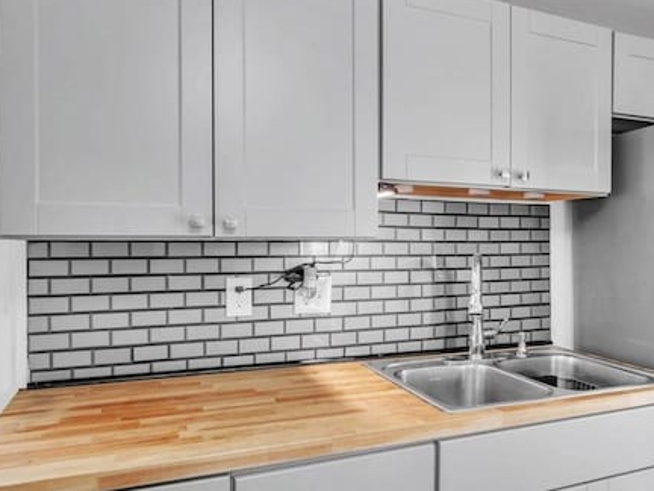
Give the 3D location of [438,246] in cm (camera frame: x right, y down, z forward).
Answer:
(46, 0, 209)

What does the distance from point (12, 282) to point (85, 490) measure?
2.78 feet

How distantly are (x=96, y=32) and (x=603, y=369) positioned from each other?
1.96 m

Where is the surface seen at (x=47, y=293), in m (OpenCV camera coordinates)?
(-0.85, 0.15, 1.67)

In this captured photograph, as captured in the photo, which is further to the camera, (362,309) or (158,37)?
(362,309)

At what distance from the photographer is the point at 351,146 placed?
1.58 meters

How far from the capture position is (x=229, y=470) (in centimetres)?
113

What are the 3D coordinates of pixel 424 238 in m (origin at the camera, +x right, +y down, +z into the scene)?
(0.40, -0.03, 2.08)

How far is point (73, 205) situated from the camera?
4.48 ft

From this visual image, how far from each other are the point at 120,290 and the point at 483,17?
1.48m

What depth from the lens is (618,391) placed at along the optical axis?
149cm

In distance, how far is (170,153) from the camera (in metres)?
1.43

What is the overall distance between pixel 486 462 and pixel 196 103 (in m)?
1.23

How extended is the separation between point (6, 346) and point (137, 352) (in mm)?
359

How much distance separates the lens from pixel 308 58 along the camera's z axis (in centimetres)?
154

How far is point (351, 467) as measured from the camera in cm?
121

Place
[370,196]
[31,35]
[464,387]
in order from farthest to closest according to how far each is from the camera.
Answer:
[464,387]
[370,196]
[31,35]

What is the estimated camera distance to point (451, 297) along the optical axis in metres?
2.11

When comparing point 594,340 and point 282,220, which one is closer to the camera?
point 282,220

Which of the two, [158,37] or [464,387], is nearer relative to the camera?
[158,37]

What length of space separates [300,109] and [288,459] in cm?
95

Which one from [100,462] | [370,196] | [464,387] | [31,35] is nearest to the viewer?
[100,462]

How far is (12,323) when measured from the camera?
5.36 feet
